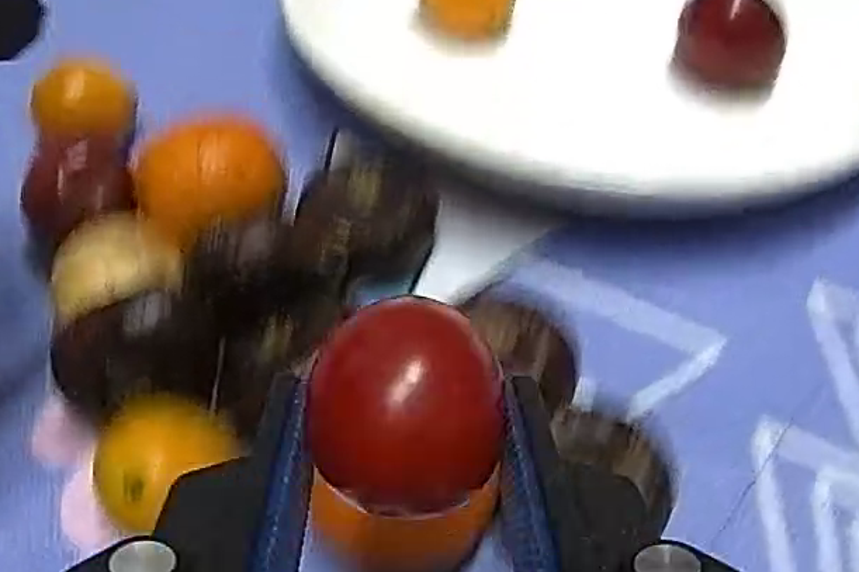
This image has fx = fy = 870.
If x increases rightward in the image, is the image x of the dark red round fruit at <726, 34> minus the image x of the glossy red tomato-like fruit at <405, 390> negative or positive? positive
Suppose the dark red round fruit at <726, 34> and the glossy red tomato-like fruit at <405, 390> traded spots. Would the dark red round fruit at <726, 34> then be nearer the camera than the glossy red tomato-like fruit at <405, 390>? yes
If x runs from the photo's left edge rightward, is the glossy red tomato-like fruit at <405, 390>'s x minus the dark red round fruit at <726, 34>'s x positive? no
